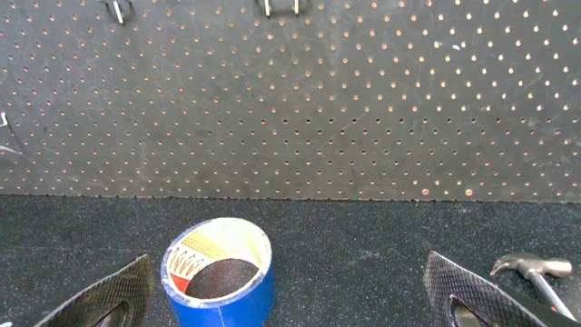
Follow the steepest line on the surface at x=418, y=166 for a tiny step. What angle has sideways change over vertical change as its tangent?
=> Around 6°.
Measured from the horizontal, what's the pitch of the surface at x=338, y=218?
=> Around 0°.
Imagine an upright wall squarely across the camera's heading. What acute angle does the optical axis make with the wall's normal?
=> Around 31°.
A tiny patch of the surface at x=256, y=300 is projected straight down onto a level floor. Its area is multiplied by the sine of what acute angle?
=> Around 1°.
